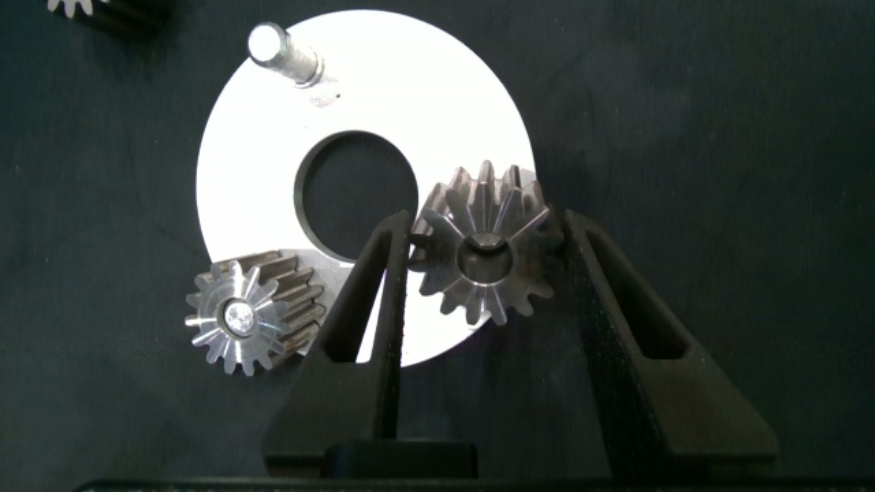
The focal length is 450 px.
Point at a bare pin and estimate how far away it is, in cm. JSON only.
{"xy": [274, 49], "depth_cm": 14.1}
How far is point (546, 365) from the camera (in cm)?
17.3
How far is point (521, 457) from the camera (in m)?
0.179
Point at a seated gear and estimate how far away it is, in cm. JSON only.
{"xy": [252, 315], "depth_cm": 15.5}
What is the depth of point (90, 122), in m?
0.198
